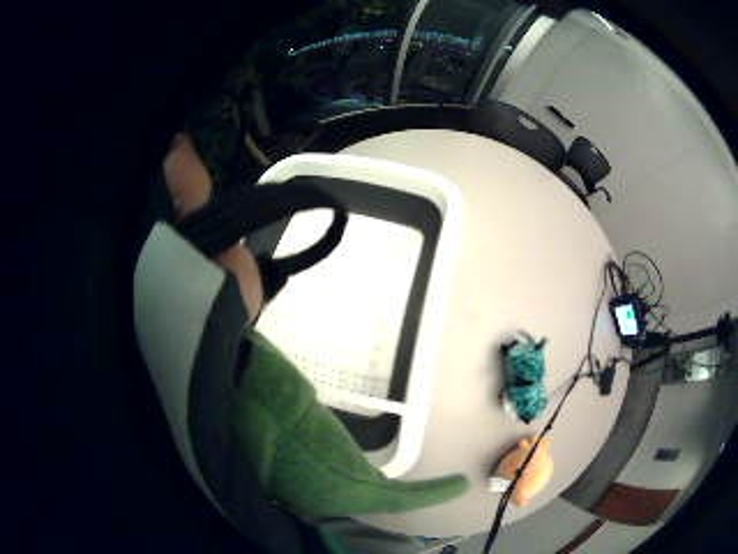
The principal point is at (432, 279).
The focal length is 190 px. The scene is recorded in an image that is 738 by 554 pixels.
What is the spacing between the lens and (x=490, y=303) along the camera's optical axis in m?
0.315

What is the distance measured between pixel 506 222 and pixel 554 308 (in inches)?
8.29

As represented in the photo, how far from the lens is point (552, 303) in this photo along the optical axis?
34.5cm

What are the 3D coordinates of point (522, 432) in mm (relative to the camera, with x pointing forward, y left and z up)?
(254, -172, -294)

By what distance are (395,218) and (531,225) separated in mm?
304

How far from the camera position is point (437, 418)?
0.249 meters

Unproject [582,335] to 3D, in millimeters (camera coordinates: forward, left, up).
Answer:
(343, -356, -135)

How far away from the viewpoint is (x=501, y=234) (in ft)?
1.197

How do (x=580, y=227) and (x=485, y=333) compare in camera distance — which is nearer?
(x=485, y=333)

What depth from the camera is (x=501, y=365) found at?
28.5 cm

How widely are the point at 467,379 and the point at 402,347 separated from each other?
0.121 metres

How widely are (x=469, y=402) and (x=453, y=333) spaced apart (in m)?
0.121

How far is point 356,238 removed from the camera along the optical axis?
11.29 inches

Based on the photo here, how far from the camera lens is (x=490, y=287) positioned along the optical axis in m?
0.324

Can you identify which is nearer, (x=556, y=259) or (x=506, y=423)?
(x=506, y=423)

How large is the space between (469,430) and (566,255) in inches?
17.00

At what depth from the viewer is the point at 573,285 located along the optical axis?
370 millimetres

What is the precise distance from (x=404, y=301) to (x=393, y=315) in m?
0.026

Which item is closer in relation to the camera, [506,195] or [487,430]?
[487,430]

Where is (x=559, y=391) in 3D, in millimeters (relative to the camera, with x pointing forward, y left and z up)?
(298, -272, -241)

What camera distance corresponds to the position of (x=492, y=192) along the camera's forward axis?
1.308 ft
